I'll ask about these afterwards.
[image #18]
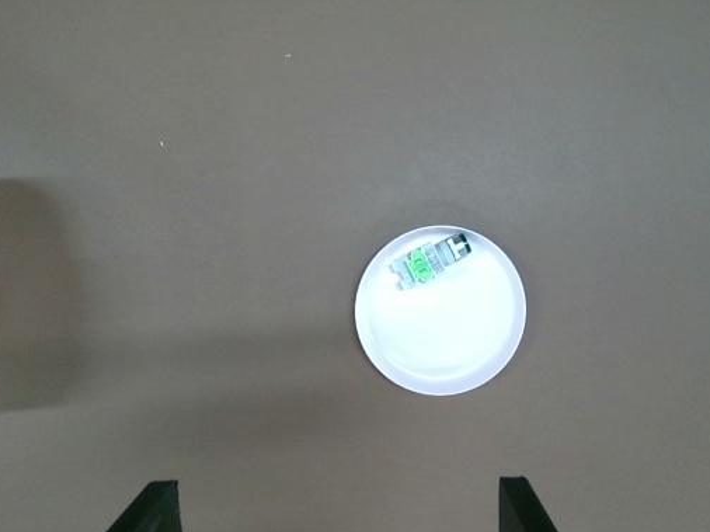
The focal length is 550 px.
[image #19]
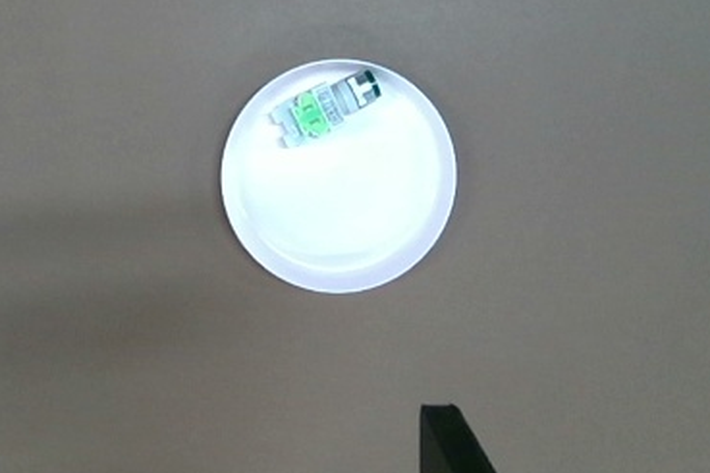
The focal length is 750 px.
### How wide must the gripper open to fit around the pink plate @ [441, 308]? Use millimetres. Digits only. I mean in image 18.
187

